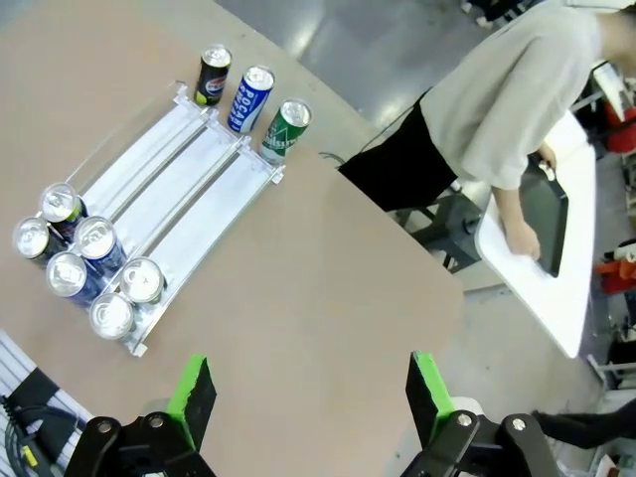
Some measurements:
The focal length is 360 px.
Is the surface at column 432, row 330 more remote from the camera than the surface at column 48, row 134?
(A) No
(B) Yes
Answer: (B)
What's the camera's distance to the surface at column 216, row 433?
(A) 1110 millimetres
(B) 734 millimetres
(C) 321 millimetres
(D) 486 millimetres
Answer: (D)
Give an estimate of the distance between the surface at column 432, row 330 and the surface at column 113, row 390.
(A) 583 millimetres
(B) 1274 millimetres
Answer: (A)
